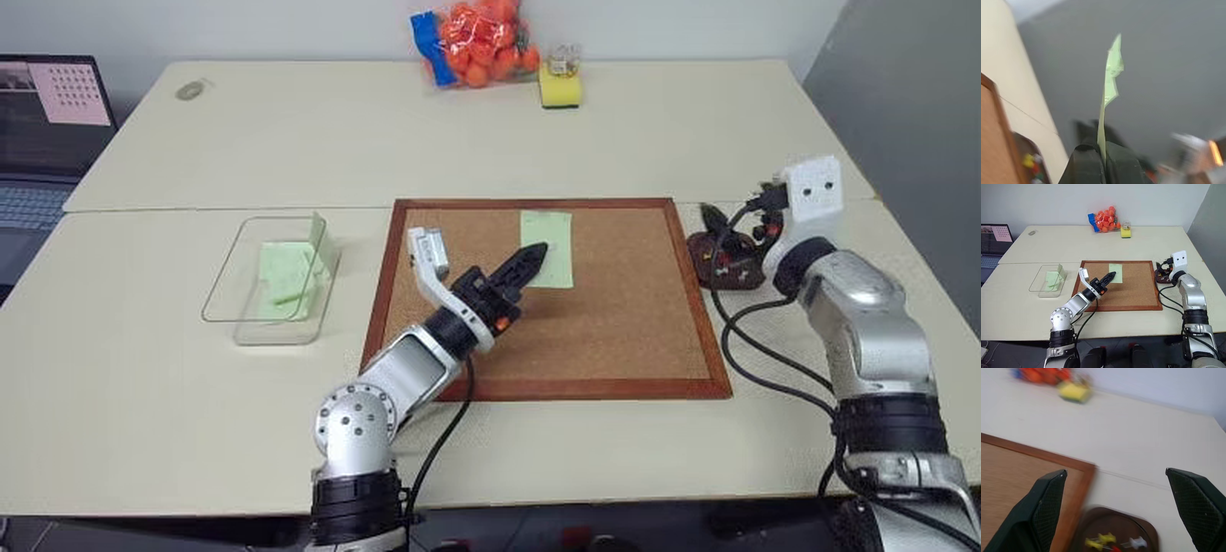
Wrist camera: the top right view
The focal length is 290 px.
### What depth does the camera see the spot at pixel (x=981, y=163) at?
230 mm

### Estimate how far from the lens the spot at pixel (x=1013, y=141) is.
315 mm

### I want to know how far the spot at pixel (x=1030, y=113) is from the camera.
498 mm

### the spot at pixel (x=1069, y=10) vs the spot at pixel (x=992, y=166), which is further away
the spot at pixel (x=1069, y=10)

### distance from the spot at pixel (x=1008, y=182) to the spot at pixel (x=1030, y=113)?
244 mm

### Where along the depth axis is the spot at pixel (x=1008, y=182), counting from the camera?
262 mm

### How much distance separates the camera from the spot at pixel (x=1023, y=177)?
293 mm

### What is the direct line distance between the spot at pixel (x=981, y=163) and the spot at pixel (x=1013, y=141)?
85 mm

